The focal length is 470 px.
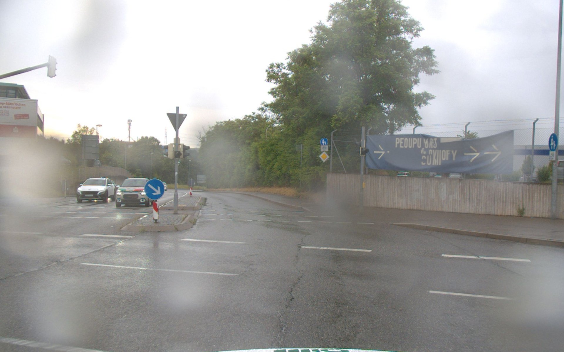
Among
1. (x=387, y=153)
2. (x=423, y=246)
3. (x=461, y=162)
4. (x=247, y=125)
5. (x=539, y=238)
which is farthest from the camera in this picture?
(x=247, y=125)

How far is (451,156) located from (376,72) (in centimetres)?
768

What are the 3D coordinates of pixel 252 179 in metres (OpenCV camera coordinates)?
(-4.26, 0.81, 59.45)

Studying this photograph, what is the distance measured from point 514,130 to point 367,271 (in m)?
11.8

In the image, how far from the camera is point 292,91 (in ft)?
112

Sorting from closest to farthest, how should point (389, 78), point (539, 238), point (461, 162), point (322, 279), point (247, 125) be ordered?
point (322, 279), point (539, 238), point (461, 162), point (389, 78), point (247, 125)

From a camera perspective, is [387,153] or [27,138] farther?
[27,138]

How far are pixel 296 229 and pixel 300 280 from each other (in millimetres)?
6405

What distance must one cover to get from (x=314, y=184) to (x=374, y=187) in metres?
9.03

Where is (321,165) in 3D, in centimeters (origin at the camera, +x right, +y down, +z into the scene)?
(215, -47, 2937)

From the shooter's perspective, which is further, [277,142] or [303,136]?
[277,142]

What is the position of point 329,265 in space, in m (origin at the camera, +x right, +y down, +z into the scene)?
(0.73, 1.51, 8.07)

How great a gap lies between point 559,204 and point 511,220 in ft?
6.57

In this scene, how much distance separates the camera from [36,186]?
41.1 meters

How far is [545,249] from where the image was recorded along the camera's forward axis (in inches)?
401

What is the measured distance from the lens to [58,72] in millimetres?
20815

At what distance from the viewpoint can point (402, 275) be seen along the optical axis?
7.41 meters

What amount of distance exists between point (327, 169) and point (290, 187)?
43.0ft

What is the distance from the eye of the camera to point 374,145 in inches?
864

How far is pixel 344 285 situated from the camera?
679 centimetres

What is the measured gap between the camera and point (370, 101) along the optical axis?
29.1 metres

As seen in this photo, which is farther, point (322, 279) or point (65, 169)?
point (65, 169)

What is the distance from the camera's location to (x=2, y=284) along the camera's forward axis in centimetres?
684
